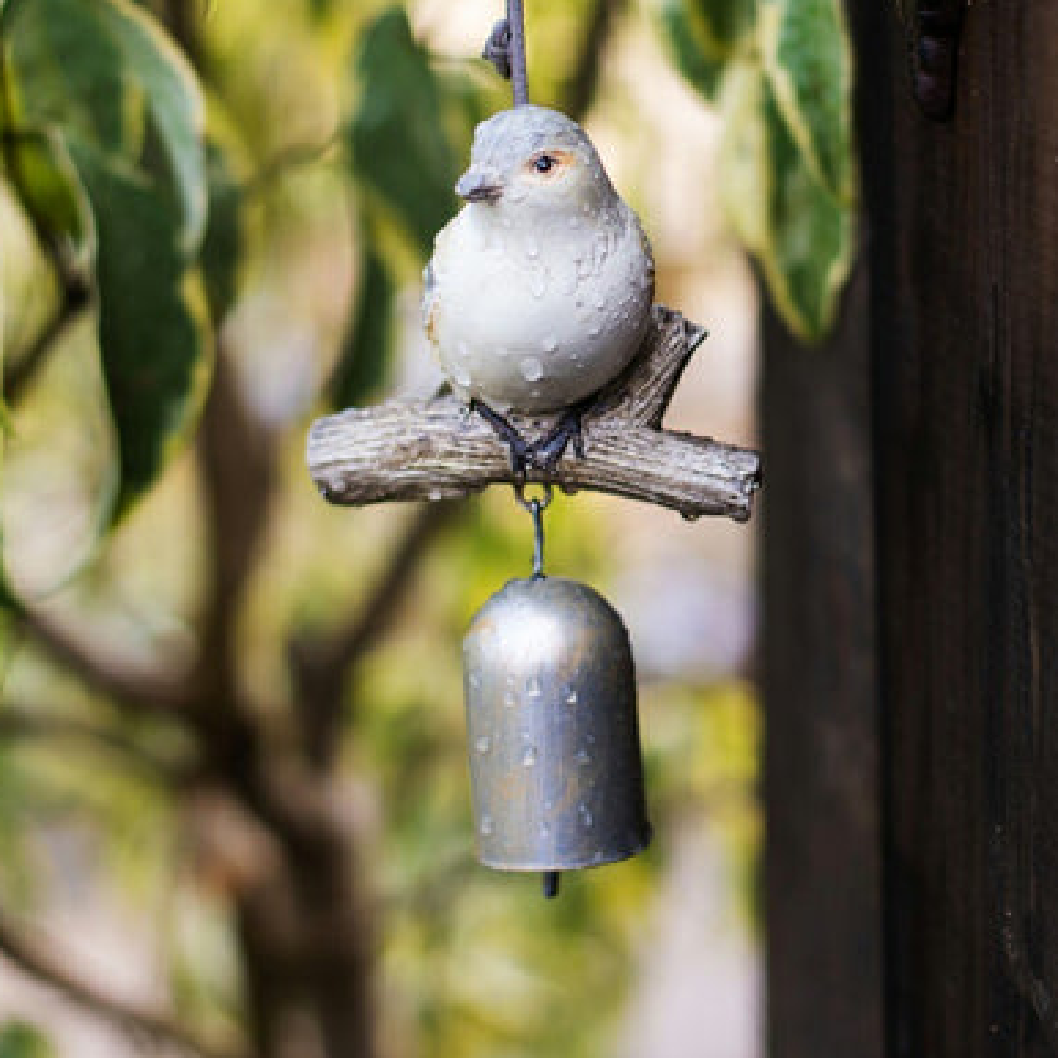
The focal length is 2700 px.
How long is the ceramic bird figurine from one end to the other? 3.0 in
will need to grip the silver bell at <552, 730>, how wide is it 1.4 in
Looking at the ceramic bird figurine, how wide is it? 1.8 in
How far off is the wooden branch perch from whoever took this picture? 22.7 in
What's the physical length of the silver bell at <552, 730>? 2.6 in
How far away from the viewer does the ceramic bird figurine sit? 21.8 in
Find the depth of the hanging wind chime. 22.5 in
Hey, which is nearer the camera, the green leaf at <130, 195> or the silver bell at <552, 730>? the silver bell
